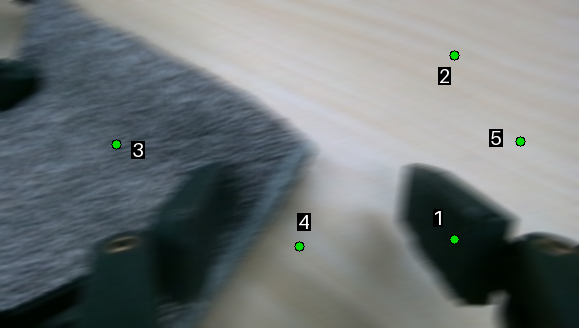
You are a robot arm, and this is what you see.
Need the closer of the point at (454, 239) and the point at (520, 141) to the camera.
point at (454, 239)

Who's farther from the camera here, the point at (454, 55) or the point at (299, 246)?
point at (454, 55)

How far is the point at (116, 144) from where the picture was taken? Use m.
0.107

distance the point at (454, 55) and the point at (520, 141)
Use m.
0.054

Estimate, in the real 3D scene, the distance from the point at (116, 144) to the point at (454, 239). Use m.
0.111

